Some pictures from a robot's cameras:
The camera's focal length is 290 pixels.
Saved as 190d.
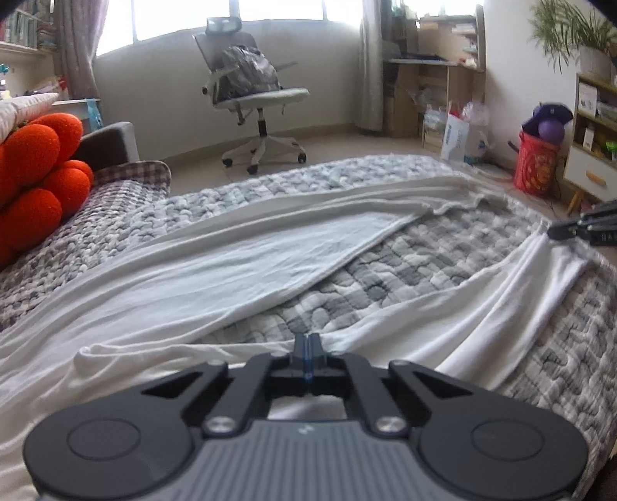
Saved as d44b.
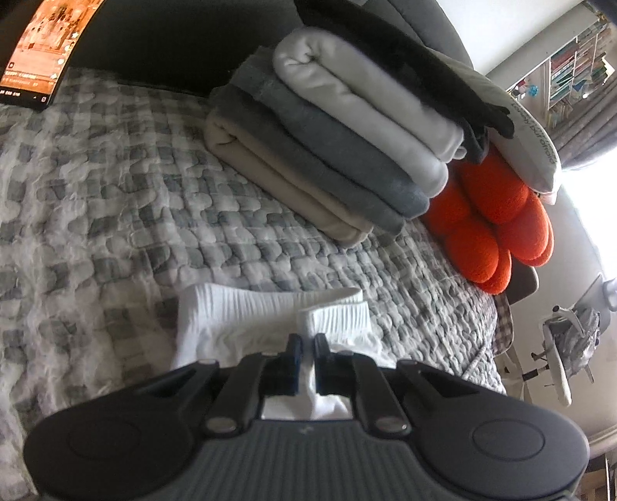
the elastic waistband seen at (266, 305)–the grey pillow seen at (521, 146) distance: 0.510 m
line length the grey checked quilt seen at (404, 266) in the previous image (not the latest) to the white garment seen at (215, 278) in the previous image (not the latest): 0.156 m
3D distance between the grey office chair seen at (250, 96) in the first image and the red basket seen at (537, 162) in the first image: 1.712 m
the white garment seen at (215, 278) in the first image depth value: 0.229 m
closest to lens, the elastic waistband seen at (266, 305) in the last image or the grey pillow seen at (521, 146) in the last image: the elastic waistband
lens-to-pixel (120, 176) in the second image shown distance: 0.177 m
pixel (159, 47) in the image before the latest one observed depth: 1.559 m
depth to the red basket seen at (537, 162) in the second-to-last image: 1.242 m
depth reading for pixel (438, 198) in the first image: 0.319 m
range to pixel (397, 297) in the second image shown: 0.320 m
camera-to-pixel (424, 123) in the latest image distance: 0.201 m
